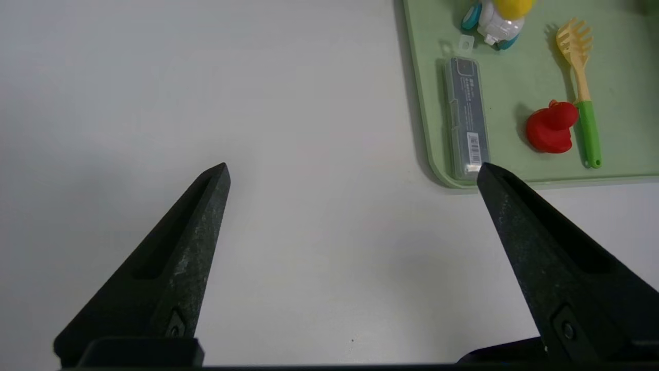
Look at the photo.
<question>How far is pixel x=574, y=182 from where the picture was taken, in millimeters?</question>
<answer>353</answer>
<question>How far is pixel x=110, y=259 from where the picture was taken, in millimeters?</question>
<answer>239</answer>
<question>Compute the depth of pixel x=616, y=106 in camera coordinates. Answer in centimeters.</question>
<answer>39.7</answer>
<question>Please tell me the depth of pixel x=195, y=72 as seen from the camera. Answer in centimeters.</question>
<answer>28.1</answer>
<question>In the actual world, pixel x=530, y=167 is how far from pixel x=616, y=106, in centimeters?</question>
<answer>16.1</answer>
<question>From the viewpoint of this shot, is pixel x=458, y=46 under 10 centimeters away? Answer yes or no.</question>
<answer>No</answer>
